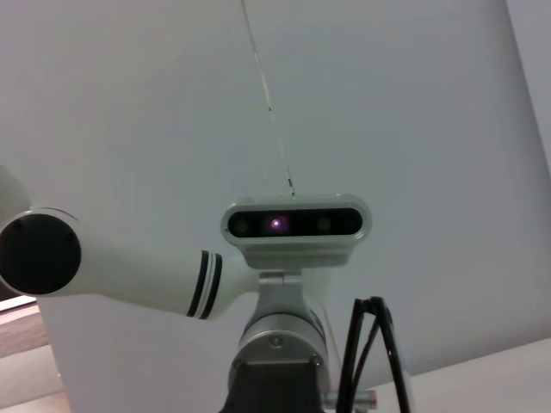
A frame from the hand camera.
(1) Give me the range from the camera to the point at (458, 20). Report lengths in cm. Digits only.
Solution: 70.5
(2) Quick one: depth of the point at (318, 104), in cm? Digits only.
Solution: 69.1
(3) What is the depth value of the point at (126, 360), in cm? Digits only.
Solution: 69.9
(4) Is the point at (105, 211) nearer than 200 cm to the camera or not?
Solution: yes
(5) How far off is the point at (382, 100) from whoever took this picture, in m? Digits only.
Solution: 0.701
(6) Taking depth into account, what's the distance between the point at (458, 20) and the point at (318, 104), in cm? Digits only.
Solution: 22.0
